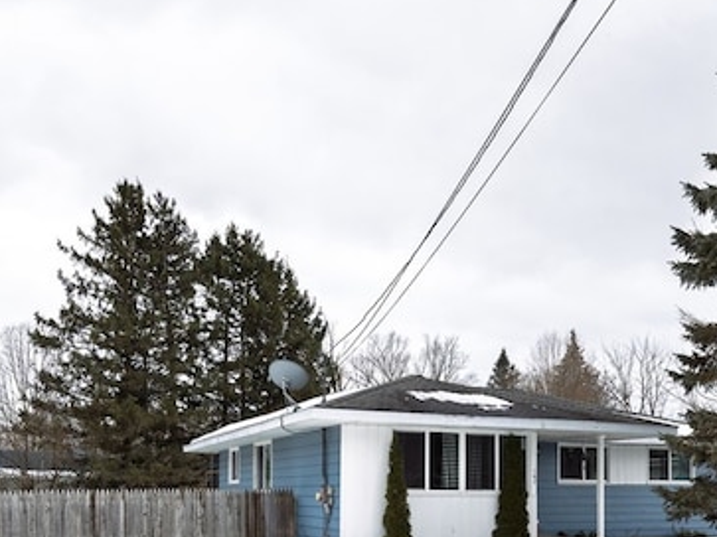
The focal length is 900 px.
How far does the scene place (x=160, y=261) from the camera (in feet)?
101

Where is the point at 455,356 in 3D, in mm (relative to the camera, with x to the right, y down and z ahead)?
(5674, 5148, 52320)

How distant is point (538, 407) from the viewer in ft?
55.1

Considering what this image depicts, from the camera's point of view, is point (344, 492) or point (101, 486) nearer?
point (344, 492)

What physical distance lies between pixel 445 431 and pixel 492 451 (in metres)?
0.99

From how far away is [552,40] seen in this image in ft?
31.2

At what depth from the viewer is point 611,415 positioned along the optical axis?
16.8 metres

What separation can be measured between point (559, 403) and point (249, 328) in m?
15.4

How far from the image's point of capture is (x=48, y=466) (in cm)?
3520

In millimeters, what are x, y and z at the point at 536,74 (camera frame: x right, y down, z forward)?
(2039, -2220, 10338)

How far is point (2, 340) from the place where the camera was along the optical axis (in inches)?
1701

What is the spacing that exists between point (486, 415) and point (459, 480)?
4.00 ft

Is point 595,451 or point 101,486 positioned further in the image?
point 101,486

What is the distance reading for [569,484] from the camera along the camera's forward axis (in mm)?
18096

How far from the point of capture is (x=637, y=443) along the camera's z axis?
18.4m

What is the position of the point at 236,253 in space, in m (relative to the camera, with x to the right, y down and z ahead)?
(-4.34, -0.50, 32.92)

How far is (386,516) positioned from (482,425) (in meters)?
2.21

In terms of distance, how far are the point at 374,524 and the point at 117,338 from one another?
650 inches

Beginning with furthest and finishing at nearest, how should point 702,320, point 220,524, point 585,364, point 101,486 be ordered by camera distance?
point 585,364 > point 101,486 > point 220,524 > point 702,320

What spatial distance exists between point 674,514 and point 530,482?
3.17 m

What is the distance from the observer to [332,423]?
1404cm

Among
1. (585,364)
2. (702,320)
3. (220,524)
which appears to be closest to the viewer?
(702,320)

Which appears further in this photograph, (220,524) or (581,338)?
(581,338)
